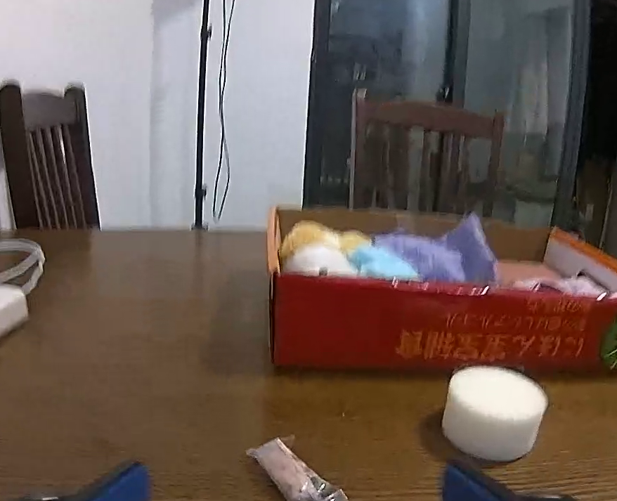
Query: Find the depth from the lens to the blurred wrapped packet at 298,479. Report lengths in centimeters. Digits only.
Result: 22.6
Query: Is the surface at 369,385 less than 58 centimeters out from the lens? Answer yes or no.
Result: Yes
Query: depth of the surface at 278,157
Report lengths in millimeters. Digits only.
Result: 2022
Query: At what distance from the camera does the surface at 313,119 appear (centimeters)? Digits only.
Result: 208.6
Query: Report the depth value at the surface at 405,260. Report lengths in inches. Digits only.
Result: 20.0
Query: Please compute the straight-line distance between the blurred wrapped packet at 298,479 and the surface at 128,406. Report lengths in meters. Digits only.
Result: 0.128
